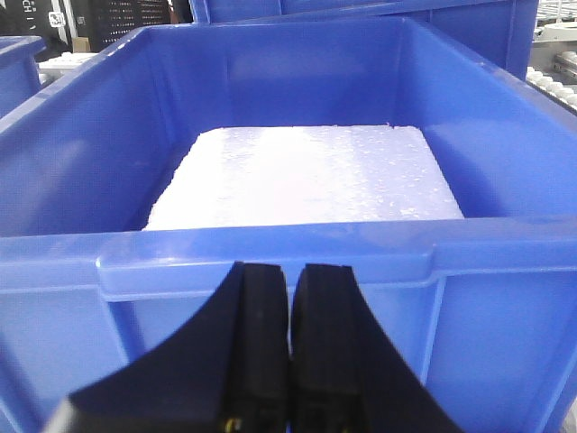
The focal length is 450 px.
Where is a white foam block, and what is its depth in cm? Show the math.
Position in the image: (302, 176)
Edge pixels: (171, 179), (440, 169)
Apparent span = sqrt((440 - 171)^2 + (179 - 169)^2) = 269 px
Actual span: about 24.0 cm
Distance = focal length * actual span / apparent span = 450 * 24.0 / 269 = 40.1 cm
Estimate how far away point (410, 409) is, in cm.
7.1
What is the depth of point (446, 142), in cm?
41.7
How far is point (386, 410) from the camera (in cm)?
7.0
